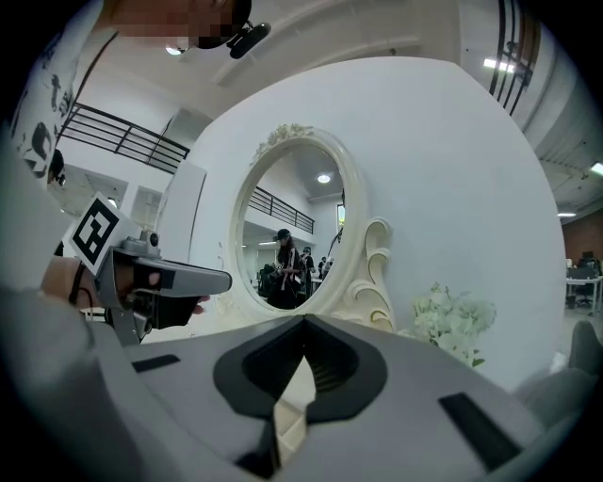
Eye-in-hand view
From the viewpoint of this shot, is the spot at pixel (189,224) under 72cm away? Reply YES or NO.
NO.
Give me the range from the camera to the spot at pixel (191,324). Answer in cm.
~45.0cm.
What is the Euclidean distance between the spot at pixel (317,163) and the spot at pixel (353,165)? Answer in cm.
~14.8cm.
